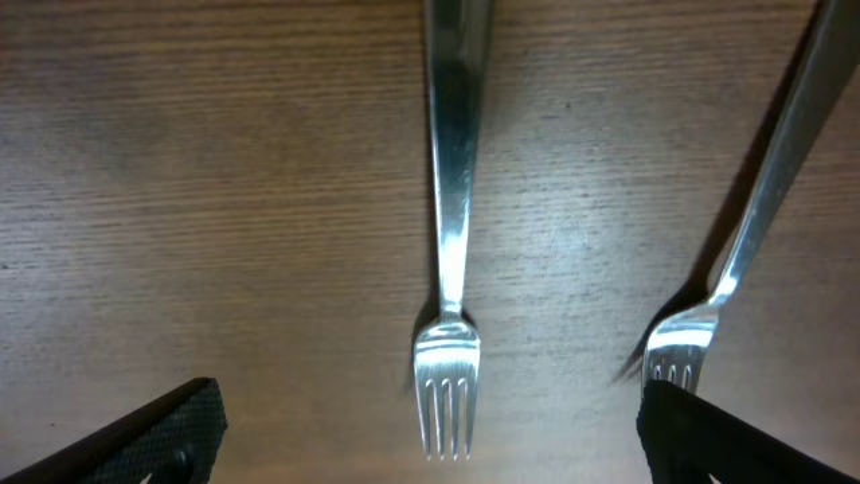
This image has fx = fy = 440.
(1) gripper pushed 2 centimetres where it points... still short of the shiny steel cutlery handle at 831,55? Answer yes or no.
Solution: yes
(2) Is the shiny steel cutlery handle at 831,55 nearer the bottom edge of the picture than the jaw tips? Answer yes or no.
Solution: no
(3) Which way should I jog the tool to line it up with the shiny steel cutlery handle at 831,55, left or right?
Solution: right
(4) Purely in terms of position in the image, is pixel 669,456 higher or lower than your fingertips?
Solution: lower
